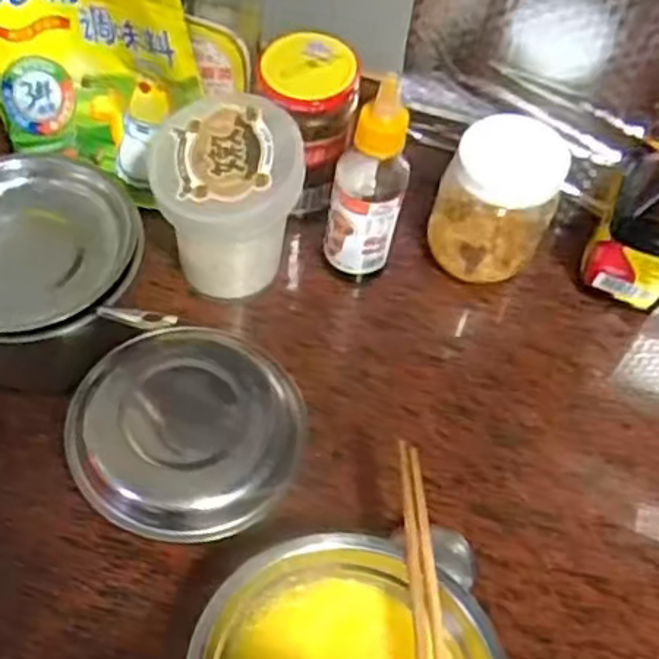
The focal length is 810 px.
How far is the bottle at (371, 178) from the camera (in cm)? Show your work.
Opposite edges: (398, 77), (345, 276)
Real size ≈ 14.3 cm
Size in pixels = √((398 − 345)² + (276 − 77)²) = 206 px
Depth = focal length × real size ÷ size in pixels = 810 × 14.3 ÷ 206 = 56.2 cm
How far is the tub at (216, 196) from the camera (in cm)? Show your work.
Opposite edges: (226, 92), (226, 300)
Real size ≈ 15.0 cm
Size in pixels = 300 − 92 = 208 px
Depth = focal length × real size ÷ size in pixels = 810 × 15.0 ÷ 208 = 58.4 cm
